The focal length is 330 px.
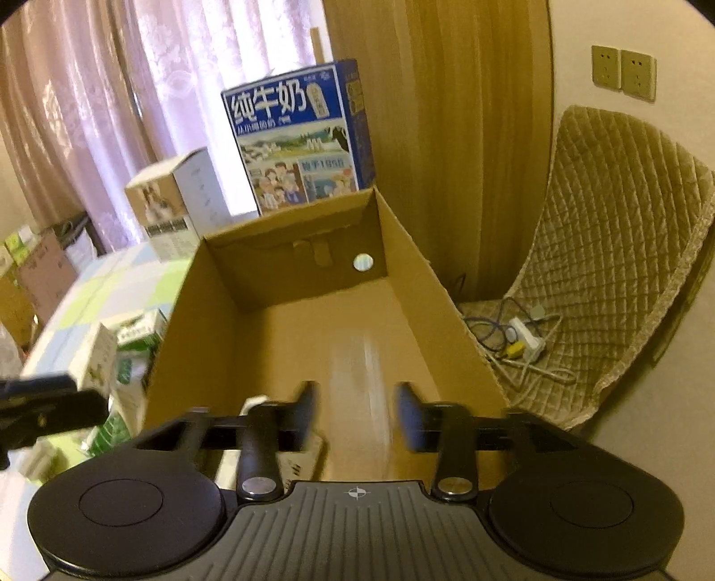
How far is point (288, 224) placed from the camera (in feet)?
1.179

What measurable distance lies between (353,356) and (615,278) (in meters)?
0.491

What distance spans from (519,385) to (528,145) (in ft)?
1.805

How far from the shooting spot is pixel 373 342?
1.193 feet

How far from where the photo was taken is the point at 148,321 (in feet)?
1.365

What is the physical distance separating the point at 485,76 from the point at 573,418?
0.731 meters

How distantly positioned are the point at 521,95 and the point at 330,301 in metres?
0.627

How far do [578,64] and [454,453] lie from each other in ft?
2.566

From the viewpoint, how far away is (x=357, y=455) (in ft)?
0.897

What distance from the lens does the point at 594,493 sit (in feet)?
0.154

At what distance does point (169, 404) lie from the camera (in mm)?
209

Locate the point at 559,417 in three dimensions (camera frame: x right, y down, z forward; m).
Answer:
(0.415, 0.218, 0.567)

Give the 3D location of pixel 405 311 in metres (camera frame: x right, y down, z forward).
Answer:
(0.056, 0.002, 0.374)

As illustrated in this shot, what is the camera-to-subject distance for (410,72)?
0.526m

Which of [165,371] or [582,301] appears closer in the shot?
[165,371]

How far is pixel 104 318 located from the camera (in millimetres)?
498

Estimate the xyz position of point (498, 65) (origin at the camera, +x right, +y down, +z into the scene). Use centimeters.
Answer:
(29.8, -51.3, 51.6)

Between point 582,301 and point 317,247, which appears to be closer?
point 317,247

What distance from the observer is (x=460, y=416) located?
8.8 centimetres

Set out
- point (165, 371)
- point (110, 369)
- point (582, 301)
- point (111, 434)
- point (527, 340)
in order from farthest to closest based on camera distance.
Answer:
1. point (527, 340)
2. point (582, 301)
3. point (110, 369)
4. point (111, 434)
5. point (165, 371)

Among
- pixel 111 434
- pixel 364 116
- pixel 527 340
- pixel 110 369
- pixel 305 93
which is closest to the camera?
pixel 111 434

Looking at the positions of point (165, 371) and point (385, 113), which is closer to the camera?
point (165, 371)

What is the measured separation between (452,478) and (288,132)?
54.5 centimetres
